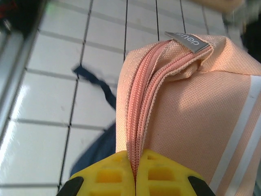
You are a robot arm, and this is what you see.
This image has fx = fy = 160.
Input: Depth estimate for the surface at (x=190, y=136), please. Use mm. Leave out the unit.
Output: 115
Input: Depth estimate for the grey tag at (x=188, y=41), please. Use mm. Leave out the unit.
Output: 88
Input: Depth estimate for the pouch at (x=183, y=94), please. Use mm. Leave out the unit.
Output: 110
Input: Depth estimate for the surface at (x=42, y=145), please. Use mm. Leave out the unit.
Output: 275
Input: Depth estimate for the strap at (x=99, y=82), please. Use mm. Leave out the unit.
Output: 353
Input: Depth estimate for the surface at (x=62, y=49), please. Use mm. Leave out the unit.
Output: 355
